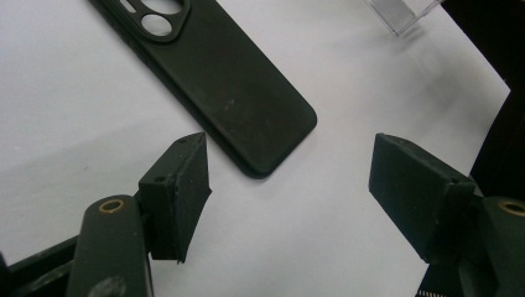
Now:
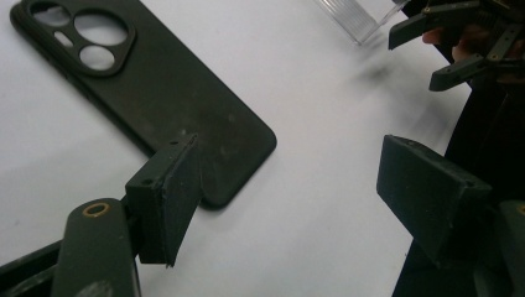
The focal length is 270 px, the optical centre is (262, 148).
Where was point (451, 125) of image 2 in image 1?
[487, 123]
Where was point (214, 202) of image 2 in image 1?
[258, 170]
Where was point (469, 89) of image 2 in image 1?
[508, 89]
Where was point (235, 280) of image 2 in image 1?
[275, 245]
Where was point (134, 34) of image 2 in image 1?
[189, 5]
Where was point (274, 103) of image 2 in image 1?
[314, 84]
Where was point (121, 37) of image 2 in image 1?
[178, 8]
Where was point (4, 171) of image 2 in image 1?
[75, 121]
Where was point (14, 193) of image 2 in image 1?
[83, 142]
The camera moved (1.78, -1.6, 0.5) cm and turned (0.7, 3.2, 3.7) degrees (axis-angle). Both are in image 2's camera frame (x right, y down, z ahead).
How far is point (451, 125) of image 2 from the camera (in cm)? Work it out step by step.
Same point in image 1: (487, 123)
Lens distortion: small
Corrected for the turn = (487, 123) rotated by (-0.7, -3.2, -3.7) degrees = (460, 114)
Disparity in y = 114 - 125 = -11 px
Pixels from centre = 114 - 148 = -34 px
Depth = (focal length · move down - pixels from centre · move ahead) / disparity = (270 · (-1.6) - (-34) · 0.5) / (-11) = (-432 - (-17)) / (-11) = -415 / (-11) = 37.7 cm
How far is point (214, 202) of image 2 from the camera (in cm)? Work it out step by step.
Same point in image 1: (258, 170)
Lens distortion: small
Corrected for the turn = (258, 170) rotated by (-0.7, -3.2, -3.7) degrees = (244, 174)
Disparity in x = 244 - 214 = 30 px
Pixels from centre = 244 - 262 = -18 px
Depth = (focal length · move right - pixels from centre · move ahead) / disparity = (270 · 1.78 - (-18) · 0.5) / 30 = (480.6 - (-9)) / 30 = 489.6 / 30 = 16.3 cm
